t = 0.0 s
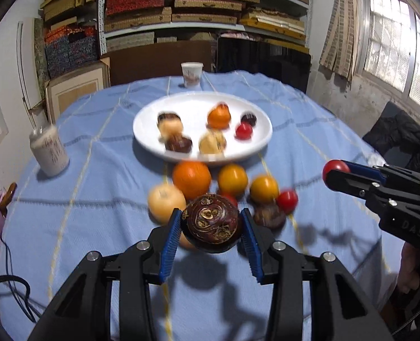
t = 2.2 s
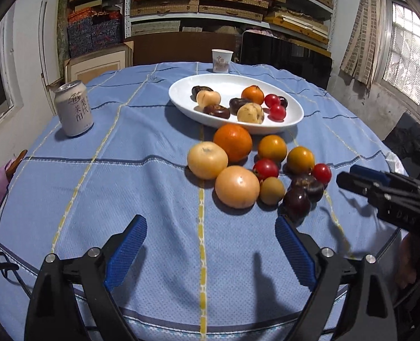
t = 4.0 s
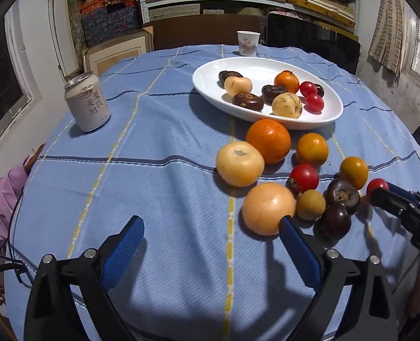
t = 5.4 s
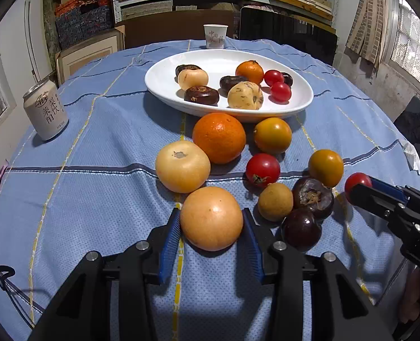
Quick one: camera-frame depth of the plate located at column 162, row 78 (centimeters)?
23.7
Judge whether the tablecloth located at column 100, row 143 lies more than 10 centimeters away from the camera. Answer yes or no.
yes
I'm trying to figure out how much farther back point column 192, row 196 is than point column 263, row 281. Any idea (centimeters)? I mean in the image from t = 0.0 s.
14.0
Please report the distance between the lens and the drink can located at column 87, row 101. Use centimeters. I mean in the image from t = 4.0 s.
19.4
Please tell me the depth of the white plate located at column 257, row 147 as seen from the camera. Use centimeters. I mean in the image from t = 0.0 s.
24.3
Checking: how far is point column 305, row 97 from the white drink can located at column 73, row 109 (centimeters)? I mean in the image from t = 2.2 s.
56.1
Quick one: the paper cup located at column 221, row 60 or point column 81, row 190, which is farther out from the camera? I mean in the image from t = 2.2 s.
paper cup located at column 221, row 60
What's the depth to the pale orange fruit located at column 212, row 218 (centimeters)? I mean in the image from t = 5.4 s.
9.9
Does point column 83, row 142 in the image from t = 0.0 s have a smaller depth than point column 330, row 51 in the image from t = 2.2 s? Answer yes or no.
yes
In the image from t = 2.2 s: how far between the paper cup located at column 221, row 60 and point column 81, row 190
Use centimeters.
53.9
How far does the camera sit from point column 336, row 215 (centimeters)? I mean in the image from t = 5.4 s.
12.6
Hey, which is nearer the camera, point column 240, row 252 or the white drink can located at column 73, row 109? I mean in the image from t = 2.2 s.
point column 240, row 252
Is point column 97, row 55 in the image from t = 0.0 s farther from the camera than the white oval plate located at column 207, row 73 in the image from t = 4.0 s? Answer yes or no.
yes
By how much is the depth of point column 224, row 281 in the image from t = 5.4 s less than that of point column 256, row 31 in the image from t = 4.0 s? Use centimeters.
88.1
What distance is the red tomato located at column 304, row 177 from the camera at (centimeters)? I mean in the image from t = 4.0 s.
14.0
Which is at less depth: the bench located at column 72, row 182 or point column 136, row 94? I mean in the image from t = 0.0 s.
bench located at column 72, row 182
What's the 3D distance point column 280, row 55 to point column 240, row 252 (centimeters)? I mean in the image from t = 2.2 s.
155.6
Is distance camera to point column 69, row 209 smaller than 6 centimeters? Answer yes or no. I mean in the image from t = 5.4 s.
no
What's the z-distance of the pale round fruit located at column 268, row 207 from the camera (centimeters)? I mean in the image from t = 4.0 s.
12.0
